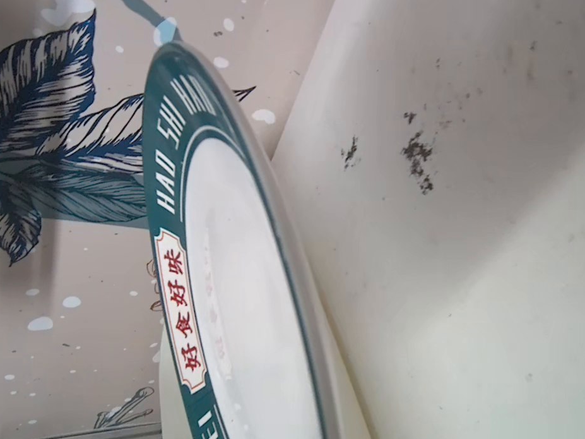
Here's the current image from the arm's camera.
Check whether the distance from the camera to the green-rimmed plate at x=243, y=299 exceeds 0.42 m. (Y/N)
N
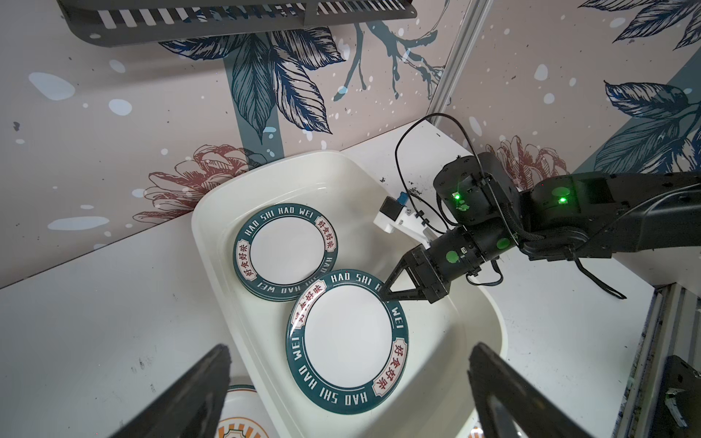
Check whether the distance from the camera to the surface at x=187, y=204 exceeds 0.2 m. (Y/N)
Y
